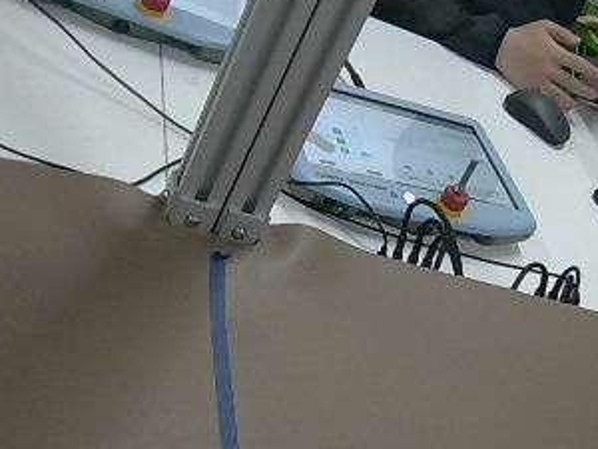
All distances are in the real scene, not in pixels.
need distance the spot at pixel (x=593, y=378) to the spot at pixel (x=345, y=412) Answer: 240mm or so.
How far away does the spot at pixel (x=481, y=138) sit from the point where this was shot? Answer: I'd say 1105mm.
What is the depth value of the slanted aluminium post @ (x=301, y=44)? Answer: It's 568mm away.
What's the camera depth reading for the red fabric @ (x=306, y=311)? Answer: I'd need a view that shows the red fabric, and this one doesn't.
